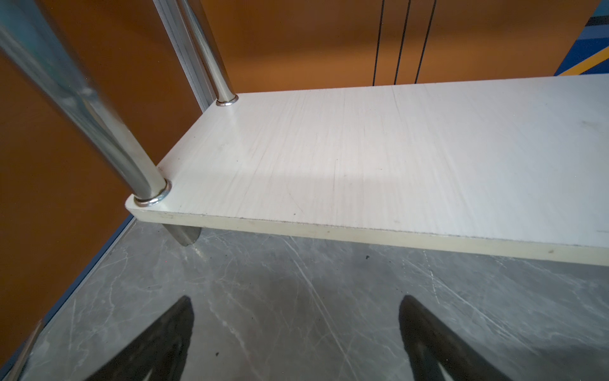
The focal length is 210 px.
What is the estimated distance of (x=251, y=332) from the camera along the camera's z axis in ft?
0.537

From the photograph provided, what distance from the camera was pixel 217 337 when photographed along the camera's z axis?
16.4 centimetres

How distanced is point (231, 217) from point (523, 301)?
8.60 inches

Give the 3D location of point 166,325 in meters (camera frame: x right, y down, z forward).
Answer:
(-0.046, 0.046, 0.076)

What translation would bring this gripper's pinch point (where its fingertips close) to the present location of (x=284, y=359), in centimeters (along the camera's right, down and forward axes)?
(-0.8, 6.2, 5.6)

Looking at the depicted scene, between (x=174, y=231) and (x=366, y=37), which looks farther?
(x=366, y=37)

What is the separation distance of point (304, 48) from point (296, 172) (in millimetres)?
306

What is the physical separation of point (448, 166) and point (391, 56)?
294 millimetres

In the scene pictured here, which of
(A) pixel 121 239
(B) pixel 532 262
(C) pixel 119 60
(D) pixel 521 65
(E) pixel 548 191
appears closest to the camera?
(E) pixel 548 191

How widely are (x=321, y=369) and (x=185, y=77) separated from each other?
476 mm

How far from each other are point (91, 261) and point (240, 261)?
0.611 ft

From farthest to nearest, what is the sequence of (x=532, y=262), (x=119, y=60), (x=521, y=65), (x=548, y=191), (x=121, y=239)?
(x=521, y=65)
(x=119, y=60)
(x=121, y=239)
(x=532, y=262)
(x=548, y=191)

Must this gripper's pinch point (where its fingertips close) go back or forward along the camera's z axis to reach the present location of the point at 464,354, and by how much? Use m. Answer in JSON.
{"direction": "back", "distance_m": 0.031}

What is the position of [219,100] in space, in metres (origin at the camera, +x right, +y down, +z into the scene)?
(-0.103, -0.107, 0.285)

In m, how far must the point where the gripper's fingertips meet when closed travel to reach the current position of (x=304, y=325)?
0.083

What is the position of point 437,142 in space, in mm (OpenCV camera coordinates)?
(119, -35, 180)

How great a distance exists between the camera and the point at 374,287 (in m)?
0.172

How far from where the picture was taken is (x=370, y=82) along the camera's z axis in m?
0.404

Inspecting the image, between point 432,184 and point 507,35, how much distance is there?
355 mm

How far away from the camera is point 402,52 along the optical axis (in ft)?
1.191

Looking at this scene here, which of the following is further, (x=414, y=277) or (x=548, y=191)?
(x=414, y=277)

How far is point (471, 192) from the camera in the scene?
0.465 feet

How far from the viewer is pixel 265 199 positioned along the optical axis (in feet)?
0.532

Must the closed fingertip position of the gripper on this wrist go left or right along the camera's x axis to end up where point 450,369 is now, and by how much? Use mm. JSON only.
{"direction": "right", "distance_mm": 48}

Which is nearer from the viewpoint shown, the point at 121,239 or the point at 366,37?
the point at 121,239

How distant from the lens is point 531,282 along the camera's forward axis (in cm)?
16.1

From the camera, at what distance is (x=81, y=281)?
0.214 metres
